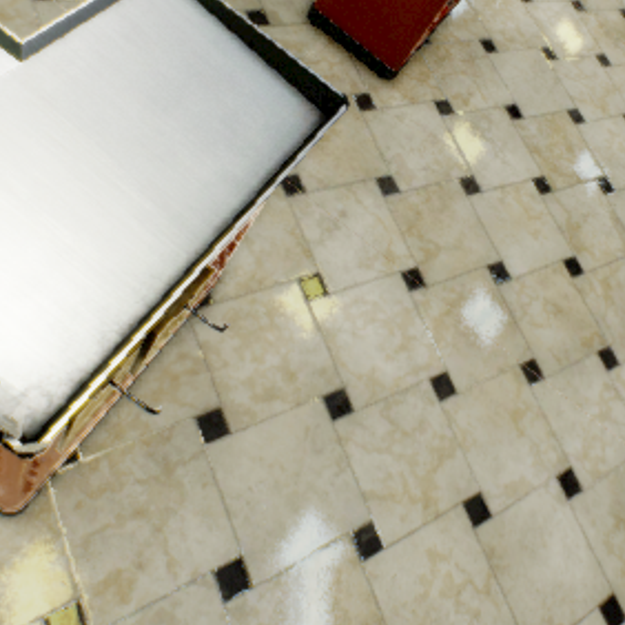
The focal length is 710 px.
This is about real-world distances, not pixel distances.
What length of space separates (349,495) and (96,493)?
0.78 m

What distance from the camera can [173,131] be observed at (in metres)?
1.66

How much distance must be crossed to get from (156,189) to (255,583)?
130 cm

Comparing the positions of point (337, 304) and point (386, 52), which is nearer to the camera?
point (337, 304)

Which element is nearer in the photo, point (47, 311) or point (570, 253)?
point (47, 311)

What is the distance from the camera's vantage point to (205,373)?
2491mm

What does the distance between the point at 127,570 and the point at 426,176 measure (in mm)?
1887

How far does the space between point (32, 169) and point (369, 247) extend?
1.60 meters

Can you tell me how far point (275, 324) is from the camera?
263 centimetres

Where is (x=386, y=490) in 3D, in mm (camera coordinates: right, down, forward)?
(270, 584, 2565)

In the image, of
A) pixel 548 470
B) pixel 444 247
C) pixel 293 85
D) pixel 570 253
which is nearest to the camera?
pixel 293 85

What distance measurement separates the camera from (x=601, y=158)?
11.9 feet

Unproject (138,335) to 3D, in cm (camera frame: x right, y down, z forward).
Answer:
(-32, 3, 142)

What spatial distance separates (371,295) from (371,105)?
957 millimetres

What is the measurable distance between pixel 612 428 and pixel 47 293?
94.6 inches

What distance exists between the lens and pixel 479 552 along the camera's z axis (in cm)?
260

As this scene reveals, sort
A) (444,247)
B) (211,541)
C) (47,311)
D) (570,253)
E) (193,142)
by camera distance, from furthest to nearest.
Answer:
1. (570,253)
2. (444,247)
3. (211,541)
4. (193,142)
5. (47,311)

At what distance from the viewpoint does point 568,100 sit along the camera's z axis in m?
3.70

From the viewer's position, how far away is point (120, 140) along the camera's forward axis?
1.60 meters

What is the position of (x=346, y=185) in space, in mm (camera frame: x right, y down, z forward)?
(151, -548, 2959)

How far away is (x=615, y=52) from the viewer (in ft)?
13.3

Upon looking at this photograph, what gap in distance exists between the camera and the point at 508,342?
117 inches

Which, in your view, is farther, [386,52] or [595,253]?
[595,253]
